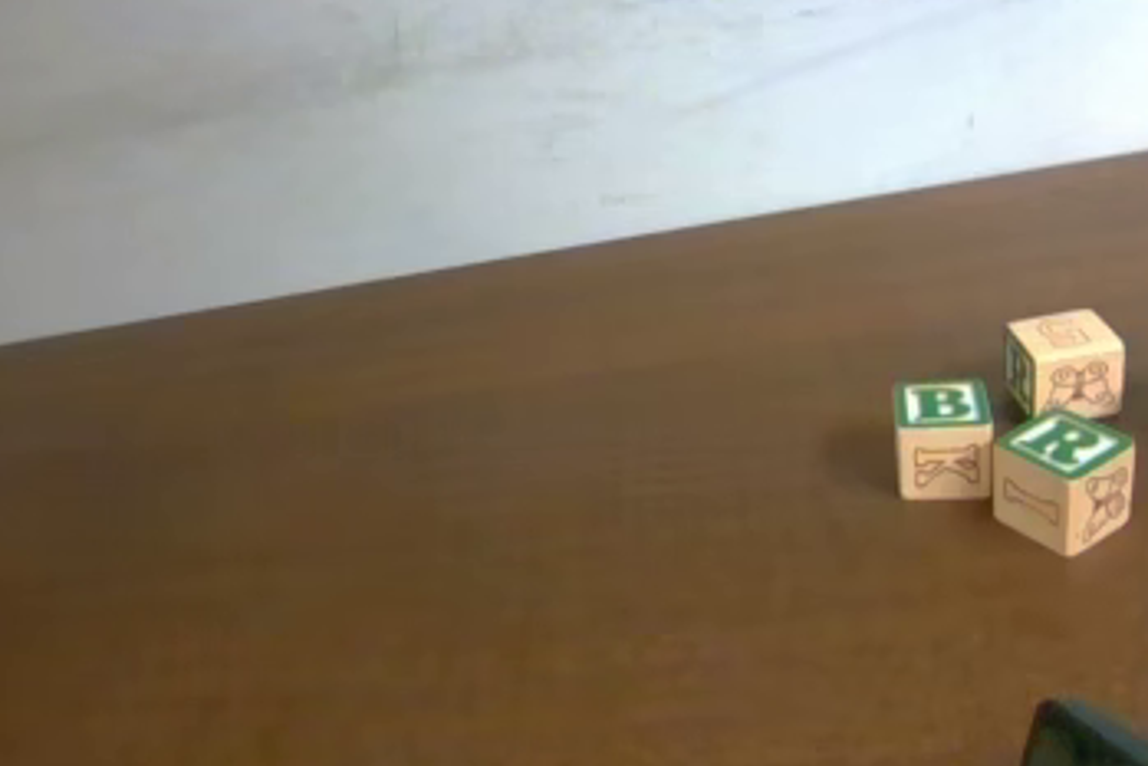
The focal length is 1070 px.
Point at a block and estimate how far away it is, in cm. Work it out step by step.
Location: (1067, 455)
Endpoints: (1064, 412), (1064, 553)
Apparent size = 553 - 412 = 141 px
True size ≈ 4.6 cm
Distance = focal length × true size / apparent size = 1070 × 4.6 / 141 = 34.9 cm
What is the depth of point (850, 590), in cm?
34.8
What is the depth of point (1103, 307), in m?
0.453
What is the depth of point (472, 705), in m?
0.341
